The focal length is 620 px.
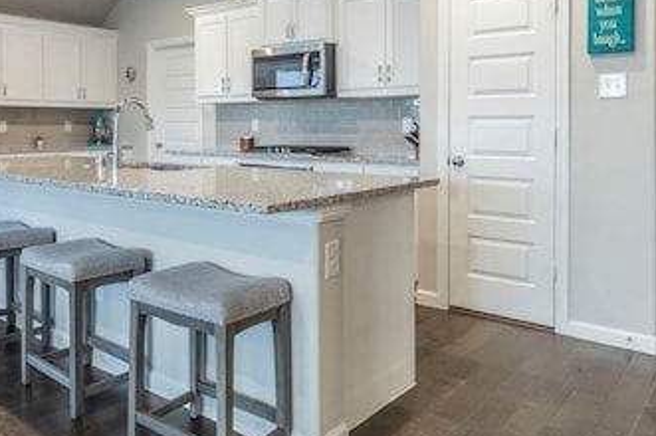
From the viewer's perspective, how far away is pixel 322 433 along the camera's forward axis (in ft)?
7.14

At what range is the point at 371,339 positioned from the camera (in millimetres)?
2498

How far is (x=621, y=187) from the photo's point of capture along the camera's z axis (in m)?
3.21

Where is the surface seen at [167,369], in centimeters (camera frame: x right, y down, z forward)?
(-68, 62, 262)

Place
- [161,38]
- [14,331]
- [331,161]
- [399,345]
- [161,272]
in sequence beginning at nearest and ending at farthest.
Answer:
[161,272] < [399,345] < [14,331] < [331,161] < [161,38]

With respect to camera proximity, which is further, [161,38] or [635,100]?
[161,38]

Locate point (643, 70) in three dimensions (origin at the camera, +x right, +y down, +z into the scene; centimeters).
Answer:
(153, -74, 309)

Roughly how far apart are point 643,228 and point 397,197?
4.61ft

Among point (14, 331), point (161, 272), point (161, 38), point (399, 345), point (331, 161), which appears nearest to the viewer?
point (161, 272)

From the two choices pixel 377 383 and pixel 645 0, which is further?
pixel 645 0

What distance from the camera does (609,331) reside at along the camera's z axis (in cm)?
336

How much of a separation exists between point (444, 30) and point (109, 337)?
2498 millimetres

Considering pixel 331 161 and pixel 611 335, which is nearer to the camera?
pixel 611 335

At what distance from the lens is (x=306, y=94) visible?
4.81 m

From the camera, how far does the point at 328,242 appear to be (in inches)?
83.1

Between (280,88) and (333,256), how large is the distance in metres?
3.13

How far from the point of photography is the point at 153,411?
7.45 ft

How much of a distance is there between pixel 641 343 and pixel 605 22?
160 centimetres

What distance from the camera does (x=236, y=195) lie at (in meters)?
1.99

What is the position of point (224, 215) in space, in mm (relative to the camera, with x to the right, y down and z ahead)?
(-393, -16, 2312)

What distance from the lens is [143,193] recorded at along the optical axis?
2.12 meters

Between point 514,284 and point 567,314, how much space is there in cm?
31

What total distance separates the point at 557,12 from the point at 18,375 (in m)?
3.21
